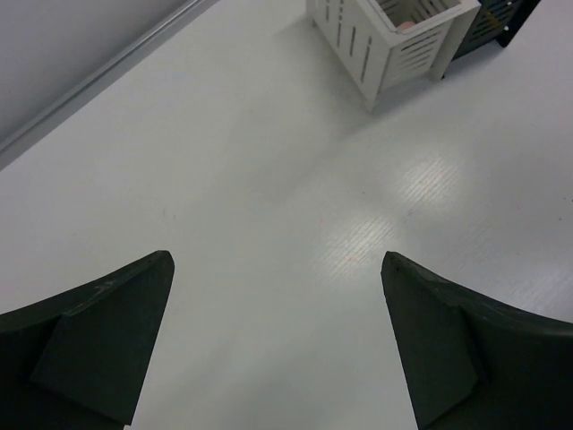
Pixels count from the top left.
1. What depth does the camera see the surface at (351, 118) at? Use mm. A rough figure will do.
469 mm
2. How far is the white container at pixel (394, 54) from me, looking through this camera? Use mm. A rough figure will do.
372 mm
3. Could you estimate how far the surface at (390, 135) is from the camera? Use mm. A rough figure will do.
459 mm
4. How far apart, point to point, are the surface at (509, 388) and the white container at pixel (394, 54)? Use mm. A rough figure will do.
379 mm
